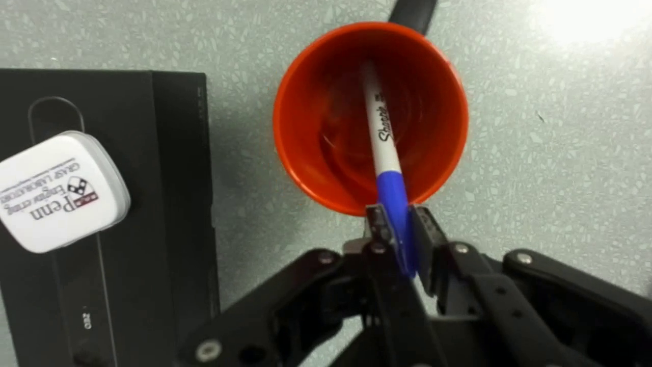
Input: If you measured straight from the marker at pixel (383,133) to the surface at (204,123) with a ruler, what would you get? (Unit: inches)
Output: Around 5 inches
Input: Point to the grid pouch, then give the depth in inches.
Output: Not in frame
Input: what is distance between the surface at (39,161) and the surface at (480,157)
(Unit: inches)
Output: Around 10 inches
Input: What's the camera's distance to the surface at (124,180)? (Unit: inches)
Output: Around 8 inches
